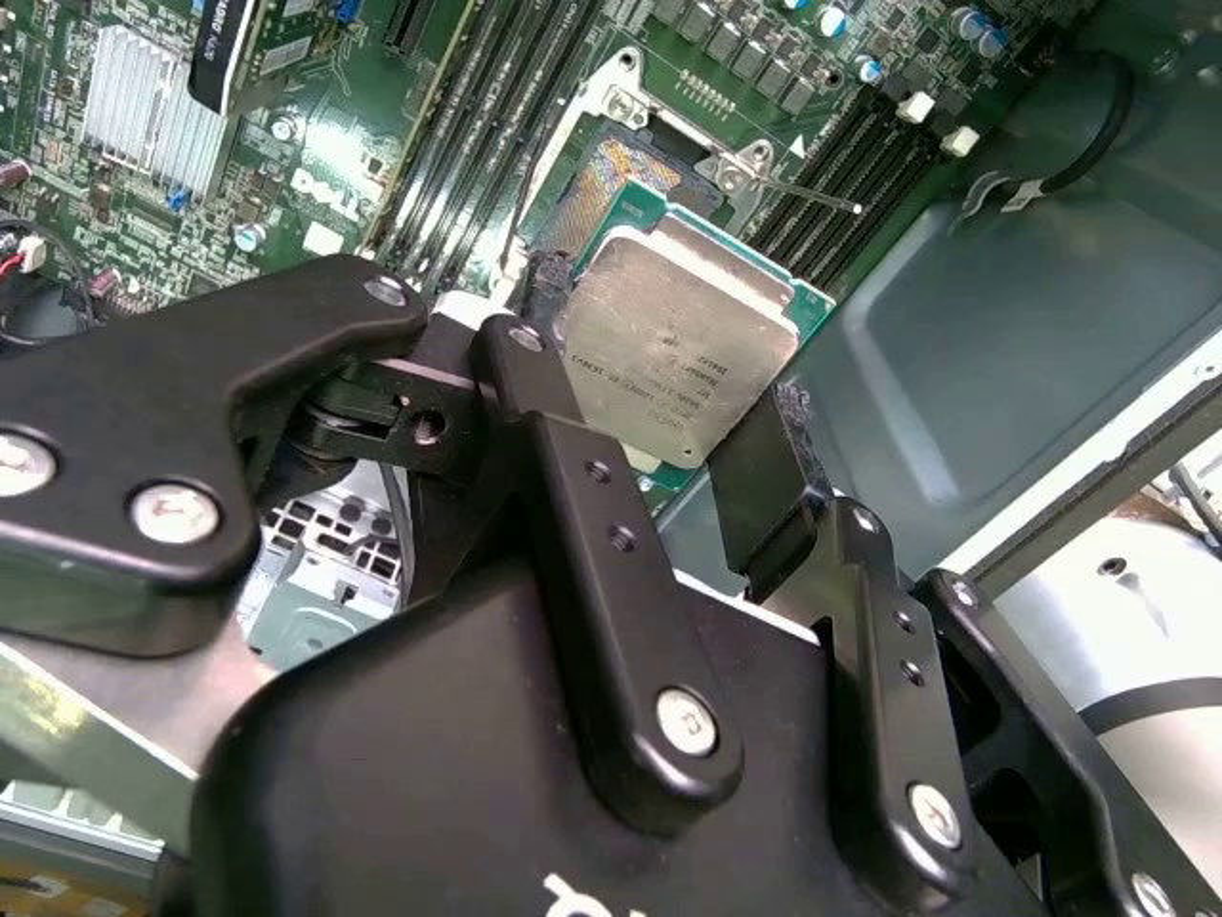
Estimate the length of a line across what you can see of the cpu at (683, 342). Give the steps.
True span ≈ 4.3 cm
Edges: (575, 280), (763, 389)
Span in pixels = √((763 - 575)² + (389 - 280)²) = 217 px
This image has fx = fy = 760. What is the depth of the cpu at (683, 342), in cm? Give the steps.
Distance from the camera = focal length × true span / span in pixels = 760 × 4.3 / 217 = 15.1 cm
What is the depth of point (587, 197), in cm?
27.3
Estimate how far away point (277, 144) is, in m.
0.271
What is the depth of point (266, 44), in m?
0.195
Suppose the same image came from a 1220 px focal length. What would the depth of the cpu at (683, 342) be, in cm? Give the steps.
Distance from the camera = focal length × true span / span in pixels = 1220 × 4.3 / 217 = 24.2 cm
